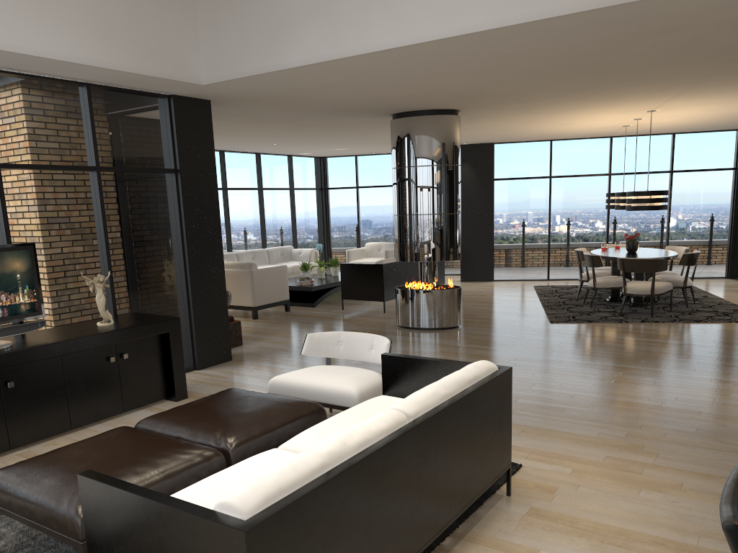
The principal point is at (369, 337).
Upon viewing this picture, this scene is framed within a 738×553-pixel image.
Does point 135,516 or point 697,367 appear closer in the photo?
point 135,516

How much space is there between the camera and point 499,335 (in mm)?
7838

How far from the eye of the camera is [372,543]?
7.75 ft

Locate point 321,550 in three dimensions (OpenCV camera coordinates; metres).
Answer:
(-0.16, 0.70, 2.09)

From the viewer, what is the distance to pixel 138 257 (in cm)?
605

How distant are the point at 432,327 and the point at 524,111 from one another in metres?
3.03

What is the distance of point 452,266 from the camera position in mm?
14390

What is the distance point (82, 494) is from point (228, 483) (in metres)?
0.60

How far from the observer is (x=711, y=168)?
38.9 feet

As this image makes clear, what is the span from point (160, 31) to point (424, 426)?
4.40m

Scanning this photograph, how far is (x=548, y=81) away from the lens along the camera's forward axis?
6.13 m

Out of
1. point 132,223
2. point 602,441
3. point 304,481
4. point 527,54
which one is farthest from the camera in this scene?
point 132,223

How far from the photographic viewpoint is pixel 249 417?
3.60m

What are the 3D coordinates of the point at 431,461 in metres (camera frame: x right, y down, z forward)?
(0.27, 0.53, 2.71)

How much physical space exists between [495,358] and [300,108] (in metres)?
3.57

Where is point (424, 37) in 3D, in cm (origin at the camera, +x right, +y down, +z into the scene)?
(39, -211, 446)

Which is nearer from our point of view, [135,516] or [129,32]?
[135,516]

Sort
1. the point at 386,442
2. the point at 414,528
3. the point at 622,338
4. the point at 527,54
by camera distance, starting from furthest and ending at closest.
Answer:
1. the point at 622,338
2. the point at 527,54
3. the point at 414,528
4. the point at 386,442

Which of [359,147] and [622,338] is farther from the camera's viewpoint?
[359,147]

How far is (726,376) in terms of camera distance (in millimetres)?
5714

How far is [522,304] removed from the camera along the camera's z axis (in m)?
10.0

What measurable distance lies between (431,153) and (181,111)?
3.06 metres

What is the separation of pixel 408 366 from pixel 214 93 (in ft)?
12.7
